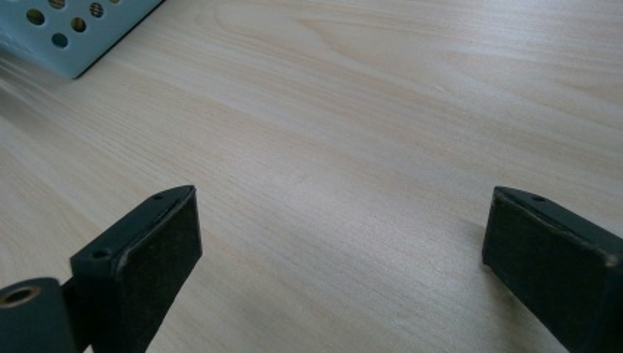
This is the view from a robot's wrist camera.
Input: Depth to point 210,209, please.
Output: about 13.6 cm
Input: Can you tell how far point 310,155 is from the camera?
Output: about 13.7 cm
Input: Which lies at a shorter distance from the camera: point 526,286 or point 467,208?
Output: point 526,286
